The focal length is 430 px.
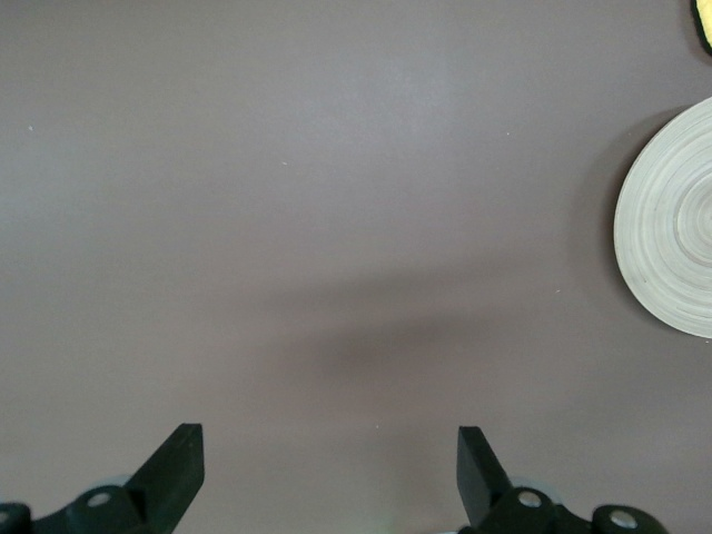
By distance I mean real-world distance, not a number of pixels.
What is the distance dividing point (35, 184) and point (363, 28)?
47.8 centimetres

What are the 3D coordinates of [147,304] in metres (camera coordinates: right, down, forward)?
(-0.297, 0.045, 0.602)

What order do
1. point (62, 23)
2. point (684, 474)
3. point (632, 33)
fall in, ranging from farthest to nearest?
point (684, 474)
point (62, 23)
point (632, 33)

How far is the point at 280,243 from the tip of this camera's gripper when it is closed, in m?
0.43

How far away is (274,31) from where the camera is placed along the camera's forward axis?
0.52 m

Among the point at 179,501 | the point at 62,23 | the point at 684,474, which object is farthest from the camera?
the point at 684,474

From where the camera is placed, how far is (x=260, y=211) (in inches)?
22.21

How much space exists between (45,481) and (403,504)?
0.56 metres

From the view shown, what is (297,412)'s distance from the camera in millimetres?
622

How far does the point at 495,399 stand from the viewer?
0.60 m

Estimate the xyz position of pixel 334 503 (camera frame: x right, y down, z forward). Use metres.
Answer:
(-0.038, 0.352, 0.651)

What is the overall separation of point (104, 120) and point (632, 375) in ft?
2.55

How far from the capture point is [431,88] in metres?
0.52

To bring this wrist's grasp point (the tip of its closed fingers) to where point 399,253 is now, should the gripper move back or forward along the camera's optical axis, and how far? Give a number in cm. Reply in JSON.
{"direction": "forward", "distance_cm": 39.9}

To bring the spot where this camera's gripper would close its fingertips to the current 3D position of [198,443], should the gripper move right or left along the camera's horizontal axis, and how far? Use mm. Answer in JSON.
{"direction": "left", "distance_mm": 45}

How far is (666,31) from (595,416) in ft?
1.61

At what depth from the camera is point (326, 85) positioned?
1.728 feet

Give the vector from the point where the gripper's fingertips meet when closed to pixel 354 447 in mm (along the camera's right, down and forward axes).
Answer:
(3, 195, 464)

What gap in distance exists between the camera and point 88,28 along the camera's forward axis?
1.738 feet

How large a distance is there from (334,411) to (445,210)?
1.052 feet

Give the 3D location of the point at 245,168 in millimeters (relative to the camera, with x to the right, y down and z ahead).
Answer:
(-147, -133, 554)

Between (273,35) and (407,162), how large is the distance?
0.736 ft

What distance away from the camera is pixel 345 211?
55.6cm

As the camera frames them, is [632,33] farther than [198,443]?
Yes

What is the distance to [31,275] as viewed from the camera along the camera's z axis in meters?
0.60

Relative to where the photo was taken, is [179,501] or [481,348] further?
[481,348]

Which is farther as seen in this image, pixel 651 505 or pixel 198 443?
pixel 651 505
